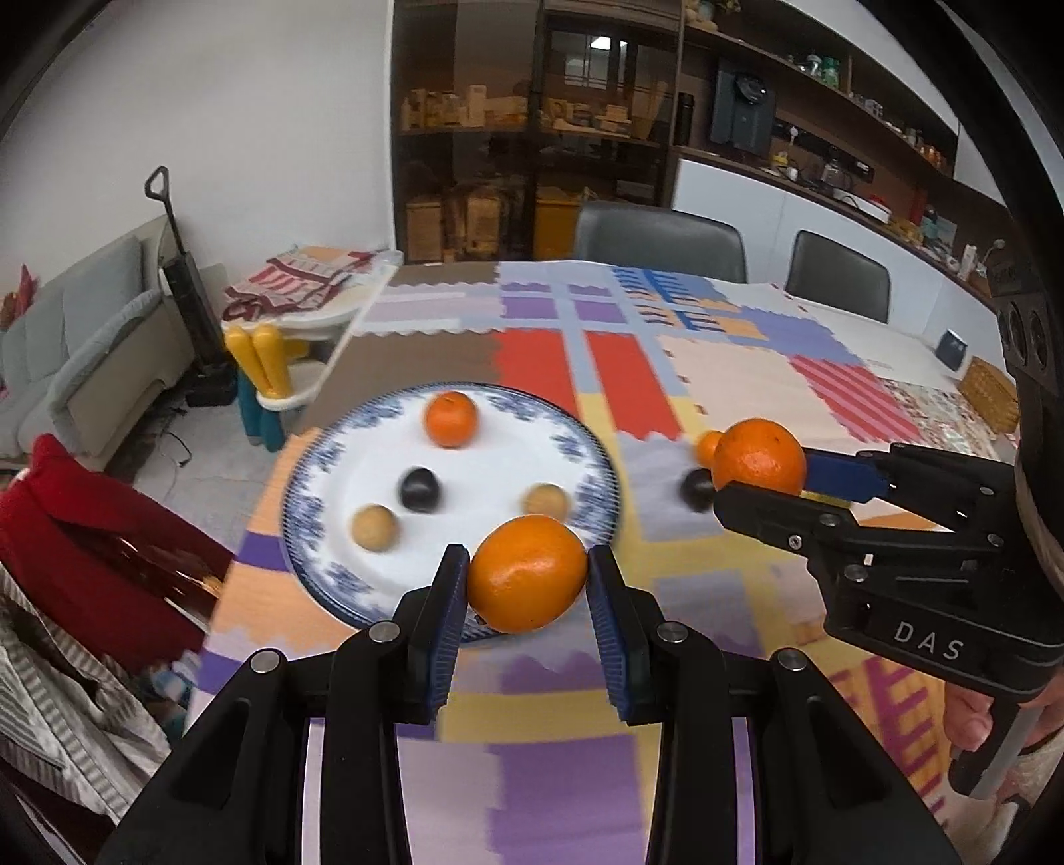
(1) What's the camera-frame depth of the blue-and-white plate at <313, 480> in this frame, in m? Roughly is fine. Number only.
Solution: 0.25
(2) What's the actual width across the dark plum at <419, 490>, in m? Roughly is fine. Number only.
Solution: 0.03
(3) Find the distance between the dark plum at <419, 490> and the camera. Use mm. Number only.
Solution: 239
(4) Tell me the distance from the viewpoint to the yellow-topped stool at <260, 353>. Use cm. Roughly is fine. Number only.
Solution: 97
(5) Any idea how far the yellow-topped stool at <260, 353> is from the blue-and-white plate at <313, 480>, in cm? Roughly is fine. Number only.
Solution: 100
